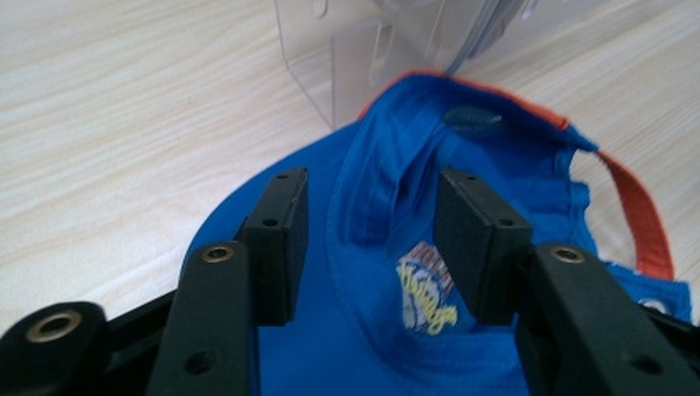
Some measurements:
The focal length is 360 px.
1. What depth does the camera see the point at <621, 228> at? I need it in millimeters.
196mm
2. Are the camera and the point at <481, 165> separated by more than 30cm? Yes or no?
No
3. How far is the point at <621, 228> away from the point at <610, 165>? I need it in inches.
1.7in
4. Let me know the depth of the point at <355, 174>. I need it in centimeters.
16.4cm
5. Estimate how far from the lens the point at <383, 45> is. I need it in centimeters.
17.6cm
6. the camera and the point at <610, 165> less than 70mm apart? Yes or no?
No
